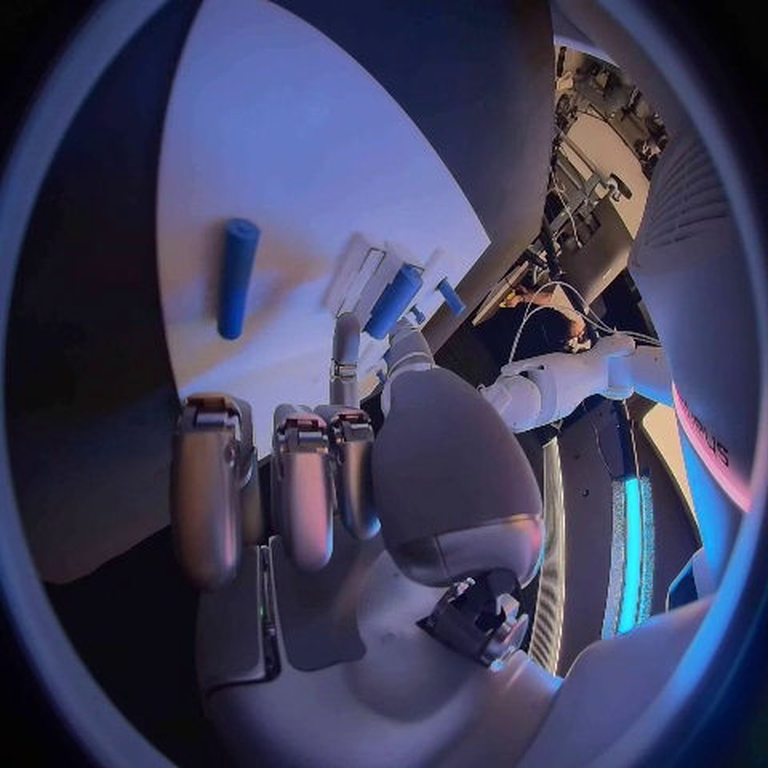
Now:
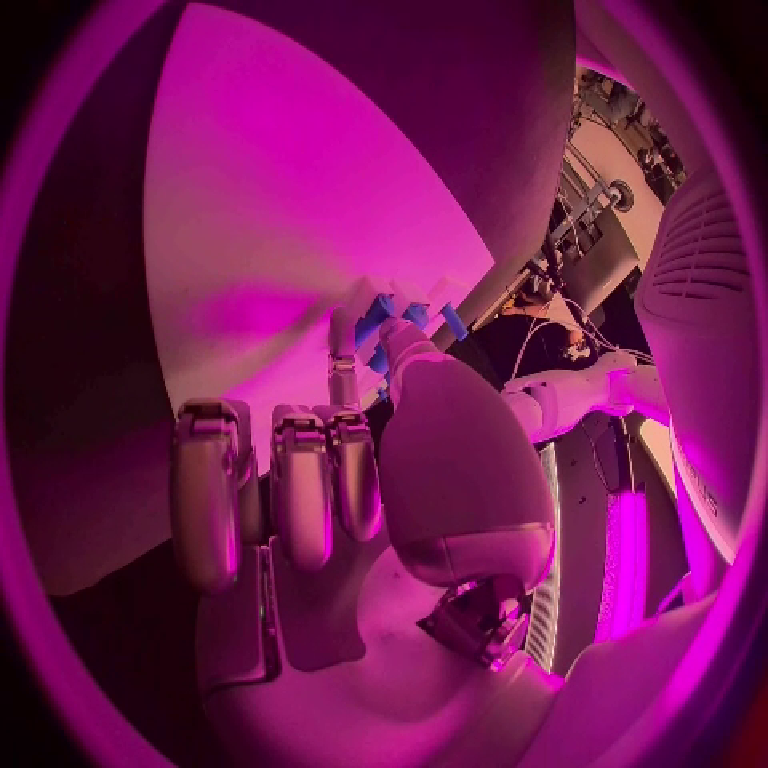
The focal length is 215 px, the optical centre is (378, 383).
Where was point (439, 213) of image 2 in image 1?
[432, 180]
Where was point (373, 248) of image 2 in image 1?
[372, 208]
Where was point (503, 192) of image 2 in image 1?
[493, 168]
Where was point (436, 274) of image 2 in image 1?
[432, 245]
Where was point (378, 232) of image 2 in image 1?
[376, 192]
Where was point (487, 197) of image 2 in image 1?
[478, 170]
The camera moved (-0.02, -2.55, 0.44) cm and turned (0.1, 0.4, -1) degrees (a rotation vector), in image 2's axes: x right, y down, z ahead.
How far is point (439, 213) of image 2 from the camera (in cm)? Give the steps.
In image 1: (432, 180)
Lens distortion: too large to triangulate
Estimated depth ≈ 11.9 cm
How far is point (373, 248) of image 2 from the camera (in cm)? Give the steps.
In image 1: (372, 208)
Lens distortion: too large to triangulate
Estimated depth ≈ 11.0 cm
